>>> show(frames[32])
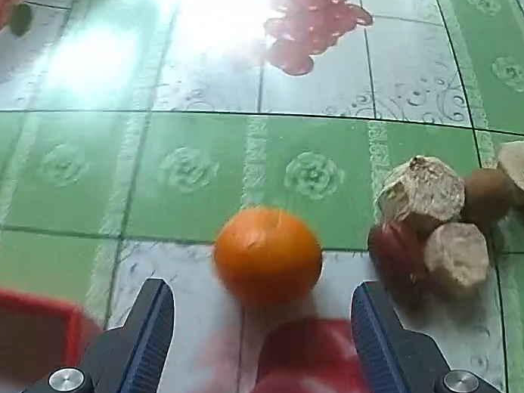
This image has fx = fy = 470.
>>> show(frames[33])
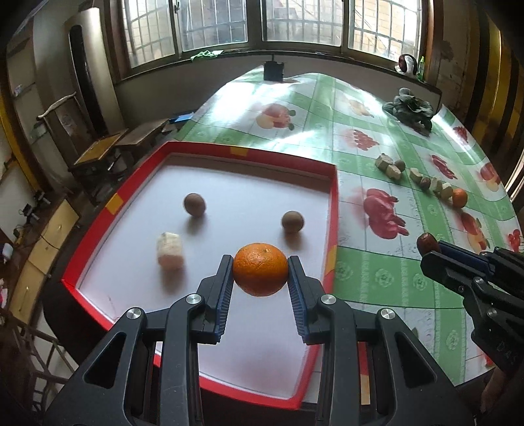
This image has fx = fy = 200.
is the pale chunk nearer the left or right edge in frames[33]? left
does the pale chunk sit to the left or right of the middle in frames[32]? right
